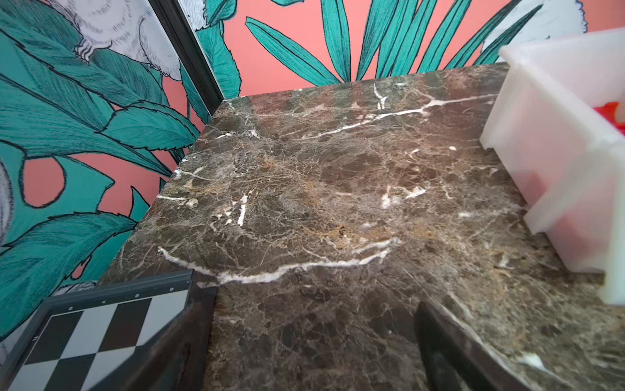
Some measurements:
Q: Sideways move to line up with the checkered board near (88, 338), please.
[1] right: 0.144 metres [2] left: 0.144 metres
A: [2]
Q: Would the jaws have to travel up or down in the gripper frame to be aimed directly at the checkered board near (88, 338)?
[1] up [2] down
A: [2]
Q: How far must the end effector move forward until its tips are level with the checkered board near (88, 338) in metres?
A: 0.029 metres
